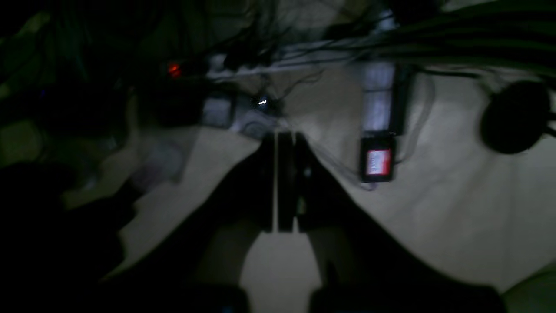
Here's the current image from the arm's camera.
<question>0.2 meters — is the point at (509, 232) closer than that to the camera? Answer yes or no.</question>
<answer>no</answer>
